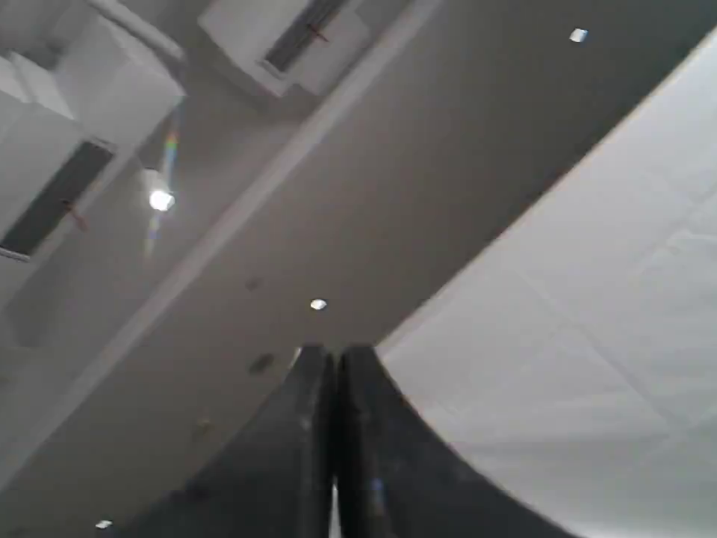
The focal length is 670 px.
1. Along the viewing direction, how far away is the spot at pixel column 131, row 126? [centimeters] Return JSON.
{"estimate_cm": 301.3}
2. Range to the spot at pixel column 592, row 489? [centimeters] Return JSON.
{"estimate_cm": 134.9}
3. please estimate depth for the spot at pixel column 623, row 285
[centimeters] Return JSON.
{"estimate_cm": 139.0}
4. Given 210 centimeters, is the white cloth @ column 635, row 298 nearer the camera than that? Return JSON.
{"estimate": true}
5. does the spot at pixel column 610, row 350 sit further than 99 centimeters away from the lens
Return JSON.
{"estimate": true}
